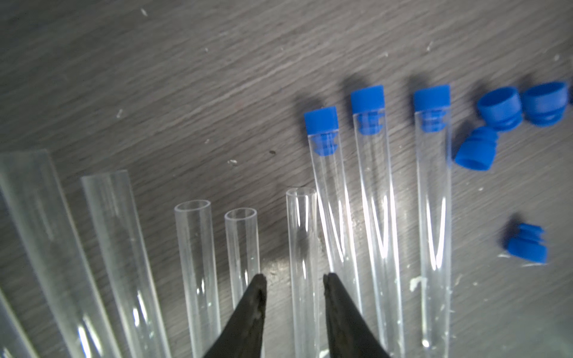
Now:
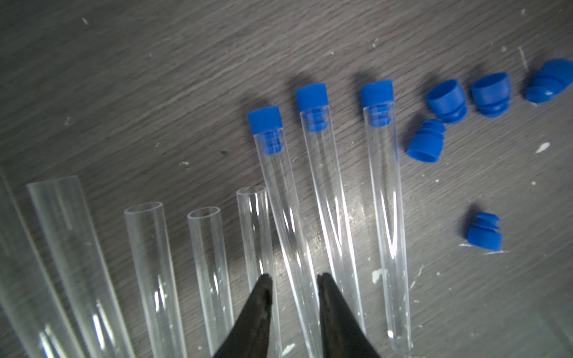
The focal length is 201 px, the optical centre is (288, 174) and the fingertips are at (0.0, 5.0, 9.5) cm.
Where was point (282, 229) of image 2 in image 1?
[329, 231]
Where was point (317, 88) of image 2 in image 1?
[375, 91]
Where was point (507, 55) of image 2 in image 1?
[559, 64]
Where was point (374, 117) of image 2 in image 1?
[428, 123]
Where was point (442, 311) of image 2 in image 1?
[476, 322]
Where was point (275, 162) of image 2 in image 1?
[326, 163]
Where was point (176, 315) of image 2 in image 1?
[216, 315]
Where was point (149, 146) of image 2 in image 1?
[198, 142]
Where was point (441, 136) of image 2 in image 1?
[493, 144]
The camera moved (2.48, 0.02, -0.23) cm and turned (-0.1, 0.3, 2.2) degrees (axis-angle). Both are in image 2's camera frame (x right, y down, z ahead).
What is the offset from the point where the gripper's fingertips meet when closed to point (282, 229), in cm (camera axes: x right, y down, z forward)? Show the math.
Match in image 1: (329, 231)
Lens distortion: small
Corrected for the turn = (329, 231) rotated by (0.1, -0.3, -2.2) degrees = (330, 229)
Disparity in x = 330 - 282 = 48 px
Pixels from centre = 330 - 288 = 42 px
Depth = (focal length * move right - pixels from centre * move ahead) / disparity = (201 * 2.48 - 42 * (-0.23)) / 48 = (498.48 - (-9.66)) / 48 = 508.14 / 48 = 10.6 cm
Right of the camera ≈ -0.3 cm
Down from the camera ≈ 2.7 cm
Offset = (right, down, depth) - fingertips = (-0.3, 2.7, 10.6) - (0.0, 5.0, 9.5) = (-0.3, -2.3, 1.1) cm
Between the fingers? no
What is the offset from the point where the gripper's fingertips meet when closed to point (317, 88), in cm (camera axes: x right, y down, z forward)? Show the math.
Match in image 1: (375, 91)
Lens distortion: small
Corrected for the turn = (375, 91) rotated by (0.1, -0.3, -2.2) degrees = (371, 88)
Disparity in x = 371 - 317 = 54 px
Pixels from centre = 371 - 288 = 83 px
Depth = (focal length * move right - pixels from centre * move ahead) / disparity = (201 * 2.48 - 83 * (-0.23)) / 54 = (498.48 - (-19.09)) / 54 = 517.57 / 54 = 9.6 cm
Right of the camera ≈ 1.4 cm
Down from the camera ≈ -3.8 cm
Offset = (right, down, depth) - fingertips = (1.4, -3.8, 9.6) - (0.0, 5.0, 9.5) = (1.4, -8.8, 0.1) cm
Between the fingers? no
